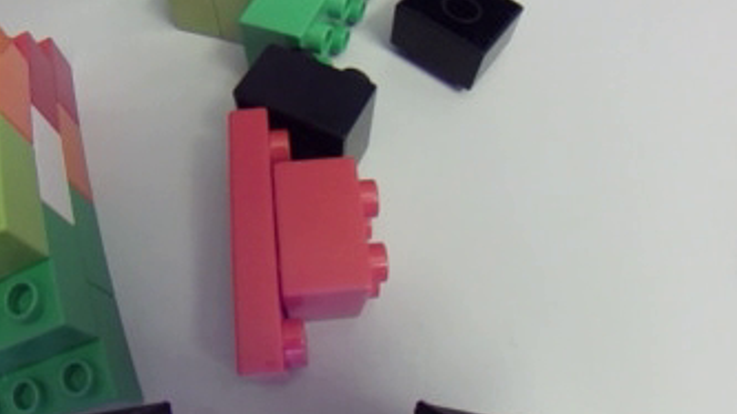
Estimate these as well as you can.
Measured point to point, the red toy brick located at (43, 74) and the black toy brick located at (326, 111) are three inches apart.
